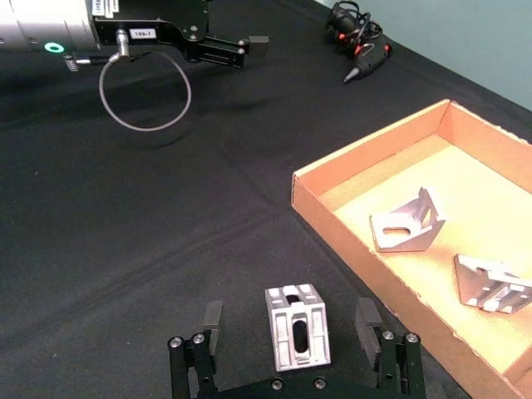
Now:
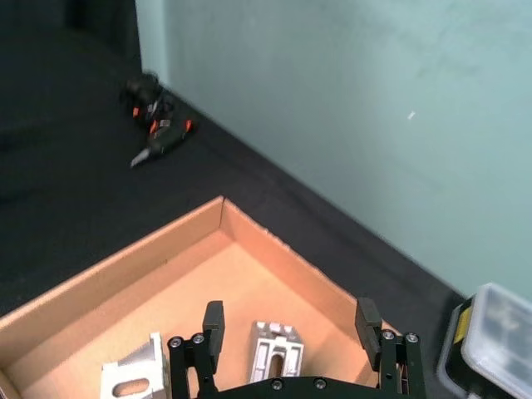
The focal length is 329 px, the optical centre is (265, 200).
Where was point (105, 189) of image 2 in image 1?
[327, 100]
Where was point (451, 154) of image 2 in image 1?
out of view
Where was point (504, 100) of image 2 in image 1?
out of view
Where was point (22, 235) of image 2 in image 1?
[276, 128]
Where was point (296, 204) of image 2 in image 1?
[508, 118]
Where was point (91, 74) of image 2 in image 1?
[285, 13]
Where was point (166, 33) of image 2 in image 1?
out of view
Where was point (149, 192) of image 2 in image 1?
[363, 103]
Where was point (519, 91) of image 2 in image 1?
out of view
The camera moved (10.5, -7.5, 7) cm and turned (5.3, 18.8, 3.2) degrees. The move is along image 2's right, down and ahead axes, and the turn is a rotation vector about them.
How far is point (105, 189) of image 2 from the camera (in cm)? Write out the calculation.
Same point in image 1: (327, 100)
Lens distortion: small
With the camera's turn undone = (327, 100) rotated by (-5.3, -18.8, -3.2) degrees = (213, 133)
Disparity in x = 213 - 105 = 108 px
Pixels from centre = 213 - 265 = -52 px
Depth = (focal length * move right - pixels from centre * move ahead) / disparity = (329 * 10.5 - (-52) * 7) / 108 = (3454.5 - (-364)) / 108 = 3818.5 / 108 = 35.4 cm
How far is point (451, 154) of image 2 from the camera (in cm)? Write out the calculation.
Same point in image 1: out of view, so can't triangulate
Estimated depth ~ 54.0 cm
